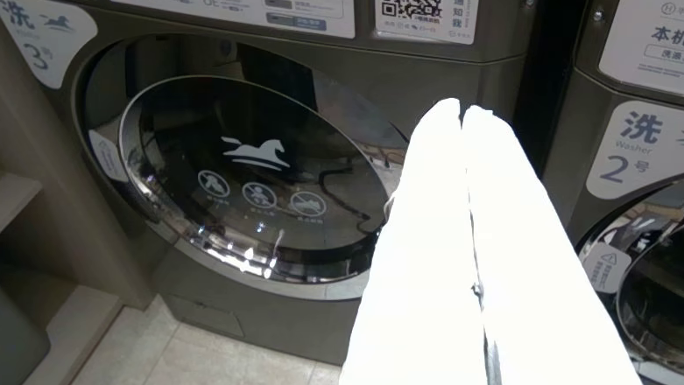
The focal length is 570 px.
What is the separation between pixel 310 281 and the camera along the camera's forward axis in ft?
3.250

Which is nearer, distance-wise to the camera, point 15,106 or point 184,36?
point 184,36

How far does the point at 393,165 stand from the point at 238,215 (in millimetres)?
311

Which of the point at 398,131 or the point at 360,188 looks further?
the point at 360,188

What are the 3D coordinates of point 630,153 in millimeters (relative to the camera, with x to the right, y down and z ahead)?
(306, -41, 581)

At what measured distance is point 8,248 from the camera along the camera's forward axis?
1.359 m

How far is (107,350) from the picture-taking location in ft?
4.427

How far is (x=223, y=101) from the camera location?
74.3 centimetres

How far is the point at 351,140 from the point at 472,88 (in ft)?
0.593

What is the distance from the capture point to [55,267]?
4.466 feet

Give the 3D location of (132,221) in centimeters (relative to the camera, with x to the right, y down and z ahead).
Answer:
(-35.7, 4.9, 104.5)

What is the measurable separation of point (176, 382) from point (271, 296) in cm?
36.0

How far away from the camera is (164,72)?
28.72 inches

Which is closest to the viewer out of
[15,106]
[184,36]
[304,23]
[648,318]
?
[304,23]

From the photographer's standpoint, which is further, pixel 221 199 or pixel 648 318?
pixel 221 199

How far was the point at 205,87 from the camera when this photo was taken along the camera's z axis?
731 millimetres

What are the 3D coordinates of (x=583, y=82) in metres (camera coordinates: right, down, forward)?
(0.244, -0.111, 0.554)

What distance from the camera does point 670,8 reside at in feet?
1.474

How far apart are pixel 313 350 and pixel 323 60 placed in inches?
30.39

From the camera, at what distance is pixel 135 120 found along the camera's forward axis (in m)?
0.832

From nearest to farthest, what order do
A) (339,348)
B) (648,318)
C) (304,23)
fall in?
1. (304,23)
2. (648,318)
3. (339,348)

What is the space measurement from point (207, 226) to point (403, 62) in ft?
1.704

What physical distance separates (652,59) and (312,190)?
0.484 meters
